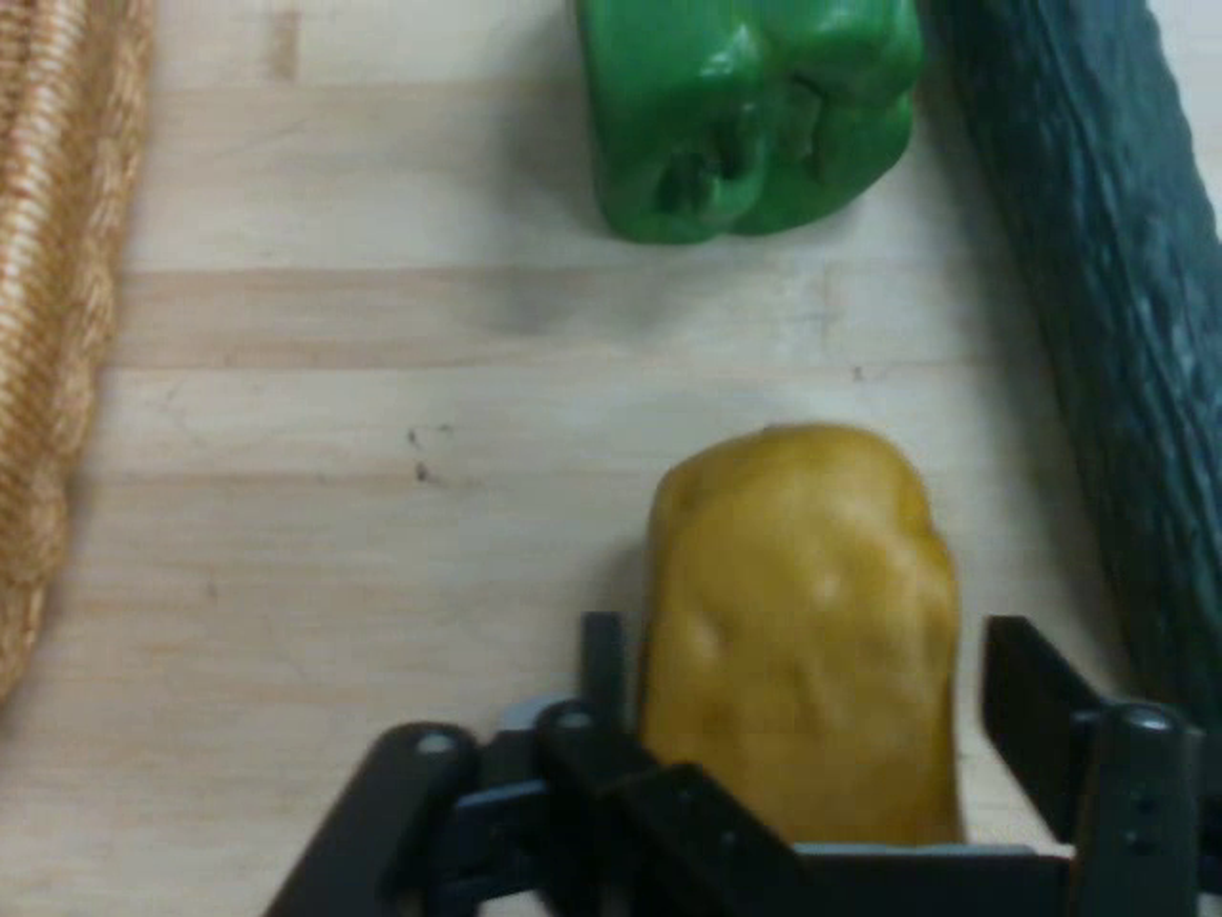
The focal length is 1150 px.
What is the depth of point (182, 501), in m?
0.244
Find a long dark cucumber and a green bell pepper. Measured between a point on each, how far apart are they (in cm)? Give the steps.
Long dark cucumber: pixel (1117, 287), depth: about 20.3 cm
Green bell pepper: pixel (747, 107), depth: about 19.7 cm
Difference in the image plane: about 7.1 cm
Depth difference = 20.3 - 19.7 = 0.6 cm
Total distance = sqrt(difference in the image plane^2 + depth difference^2) = sqrt(7.1^2 + 0.6^2) = 7.1 cm
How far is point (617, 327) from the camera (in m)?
0.248
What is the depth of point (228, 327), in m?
0.254
